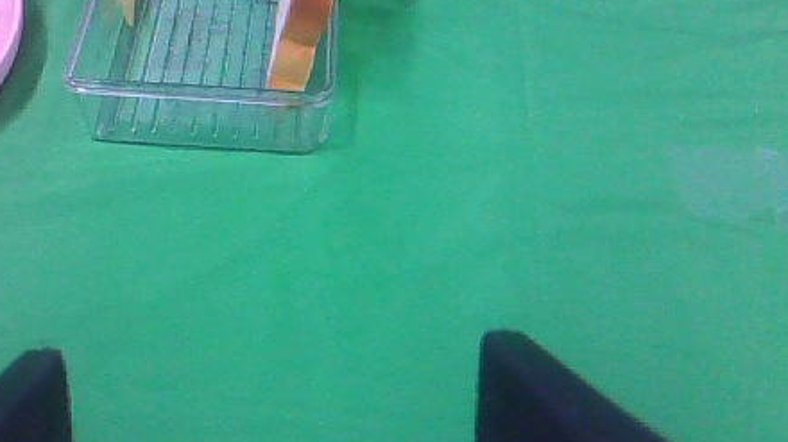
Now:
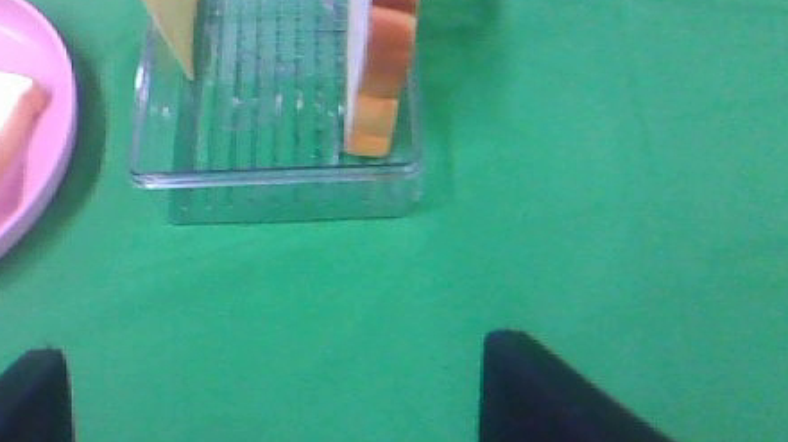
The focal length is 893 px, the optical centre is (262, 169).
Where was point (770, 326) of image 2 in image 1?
[612, 267]
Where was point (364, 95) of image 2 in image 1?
[287, 38]
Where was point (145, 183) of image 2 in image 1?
[79, 87]
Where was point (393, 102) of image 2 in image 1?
[312, 50]
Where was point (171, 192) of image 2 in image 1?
[101, 102]
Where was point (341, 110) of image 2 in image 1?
[264, 61]
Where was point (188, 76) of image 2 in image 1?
[129, 22]
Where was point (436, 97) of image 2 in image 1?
[348, 62]
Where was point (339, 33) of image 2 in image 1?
[271, 3]
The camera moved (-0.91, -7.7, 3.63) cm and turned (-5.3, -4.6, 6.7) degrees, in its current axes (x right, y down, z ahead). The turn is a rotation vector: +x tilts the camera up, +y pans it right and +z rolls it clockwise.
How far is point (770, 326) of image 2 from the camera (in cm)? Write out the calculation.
Match in image 1: (612, 267)
Lens distortion: small
Without the rotation = (612, 267) rotated by (5.3, 4.6, -6.7) degrees = (701, 139)
Shift in y = 139 − 326 = -187 px
Pixels from centre = 139 − 169 = -30 px
Depth = (focal length × move down − pixels from centre × move ahead) ÷ shift = (893 × (-7.7) − (-30) × 3.63) ÷ (-187) = (-6876.1 − (-108.9)) ÷ (-187) = -6767.2 ÷ (-187) = 36.2 cm
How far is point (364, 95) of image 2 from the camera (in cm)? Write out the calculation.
Match in image 1: (287, 38)
Lens distortion: small
Without the rotation = (287, 38) rotated by (5.3, 4.6, -6.7) degrees = (339, -55)
Shift in y = -55 − 95 = -150 px
Pixels from centre = -55 − 169 = -224 px
Depth = (focal length × move down − pixels from centre × move ahead) ÷ shift = (893 × (-7.7) − (-224) × 3.63) ÷ (-150) = (-6876.1 − (-813.12)) ÷ (-150) = -6062.98 ÷ (-150) = 40.4 cm
